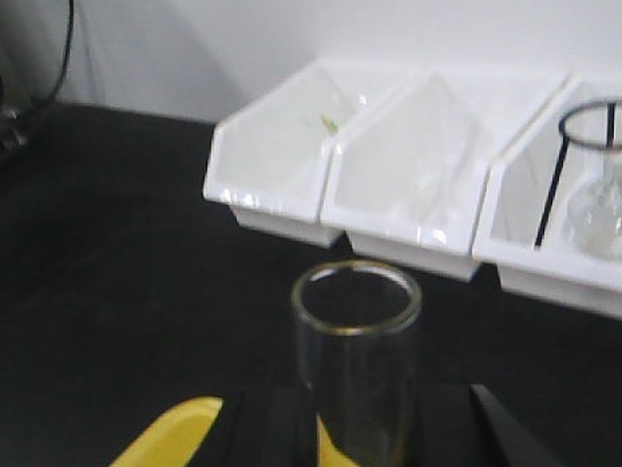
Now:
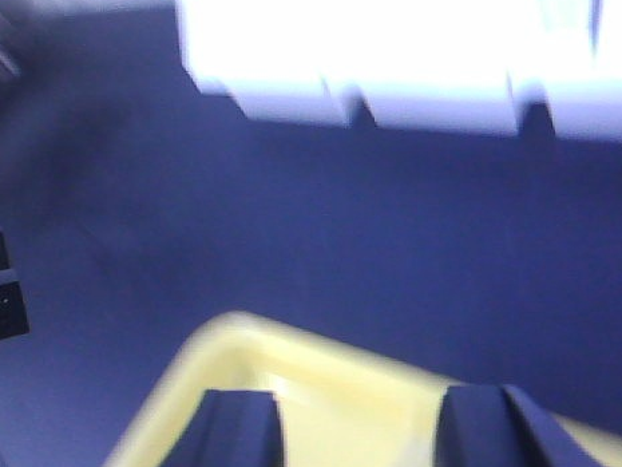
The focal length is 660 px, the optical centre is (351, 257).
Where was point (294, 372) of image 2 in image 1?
hidden
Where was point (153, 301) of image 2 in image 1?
[126, 371]
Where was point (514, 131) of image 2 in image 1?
[467, 278]
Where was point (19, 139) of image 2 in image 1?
[18, 207]
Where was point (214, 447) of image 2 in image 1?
on the gripper
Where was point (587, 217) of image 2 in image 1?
[517, 359]
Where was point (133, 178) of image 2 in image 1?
[125, 260]
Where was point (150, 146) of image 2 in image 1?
[146, 235]
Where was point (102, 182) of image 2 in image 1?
[94, 258]
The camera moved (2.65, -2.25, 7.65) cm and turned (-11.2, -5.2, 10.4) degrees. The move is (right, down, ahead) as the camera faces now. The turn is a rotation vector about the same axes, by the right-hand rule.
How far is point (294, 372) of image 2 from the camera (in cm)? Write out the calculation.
Same point in image 1: hidden, so can't triangulate
Estimated depth ~ 40.5 cm
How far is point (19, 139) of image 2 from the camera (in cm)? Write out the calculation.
Same point in image 1: (18, 207)
Lens distortion: small
Without the rotation = (18, 207) rotated by (11.2, 5.2, -10.4) degrees = (68, 135)
Disparity in x = 68 - 19 = 49 px
Pixels from centre = 68 - 351 = -283 px
Depth = (focal length * move right - pixels from centre * move ahead) / disparity = (660 * 2.65 - (-283) * 7.65) / 49 = (1749 - (-2164.95)) / 49 = 3913.95 / 49 = 79.9 cm
